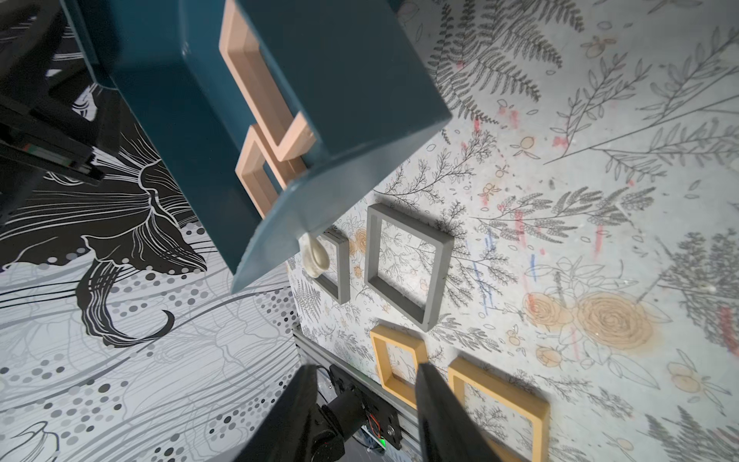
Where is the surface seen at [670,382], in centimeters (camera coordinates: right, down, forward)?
(19.2, 8.9, 16.2)

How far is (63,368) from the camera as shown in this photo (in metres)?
0.482

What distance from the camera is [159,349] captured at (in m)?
0.573

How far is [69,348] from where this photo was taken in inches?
19.15

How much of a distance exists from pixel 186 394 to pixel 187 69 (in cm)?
66.9

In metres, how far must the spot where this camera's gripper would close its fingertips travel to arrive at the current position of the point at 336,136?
0.080

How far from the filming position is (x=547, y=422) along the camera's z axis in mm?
226

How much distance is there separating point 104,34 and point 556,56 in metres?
0.313

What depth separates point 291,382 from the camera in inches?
3.23

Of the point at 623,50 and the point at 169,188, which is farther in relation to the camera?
the point at 169,188

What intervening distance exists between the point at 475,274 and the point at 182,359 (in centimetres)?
68.0

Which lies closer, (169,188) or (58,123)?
(58,123)

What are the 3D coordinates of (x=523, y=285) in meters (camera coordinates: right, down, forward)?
(0.132, 0.042, 0.217)

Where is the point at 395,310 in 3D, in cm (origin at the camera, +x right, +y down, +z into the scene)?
(4.2, 10.4, 36.3)

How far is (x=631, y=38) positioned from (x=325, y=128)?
0.189m

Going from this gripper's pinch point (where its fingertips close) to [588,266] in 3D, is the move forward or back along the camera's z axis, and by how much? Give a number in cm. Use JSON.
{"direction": "forward", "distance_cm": 8.4}

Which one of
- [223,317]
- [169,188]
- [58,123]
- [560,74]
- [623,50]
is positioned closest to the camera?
[623,50]

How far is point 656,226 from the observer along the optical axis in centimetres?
15.0

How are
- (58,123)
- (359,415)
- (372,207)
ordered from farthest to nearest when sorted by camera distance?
(359,415) → (372,207) → (58,123)

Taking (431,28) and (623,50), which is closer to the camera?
(623,50)

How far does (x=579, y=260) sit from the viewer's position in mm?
182

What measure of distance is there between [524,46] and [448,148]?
0.273 feet

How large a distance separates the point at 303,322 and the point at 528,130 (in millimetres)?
629

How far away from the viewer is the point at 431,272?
11.53 inches

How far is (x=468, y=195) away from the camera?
0.234 m

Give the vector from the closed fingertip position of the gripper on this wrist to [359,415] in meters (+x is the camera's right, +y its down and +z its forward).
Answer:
(-0.012, 0.253, 0.361)

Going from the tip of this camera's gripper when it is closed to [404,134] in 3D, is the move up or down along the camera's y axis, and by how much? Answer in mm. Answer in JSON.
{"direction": "up", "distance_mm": 76}
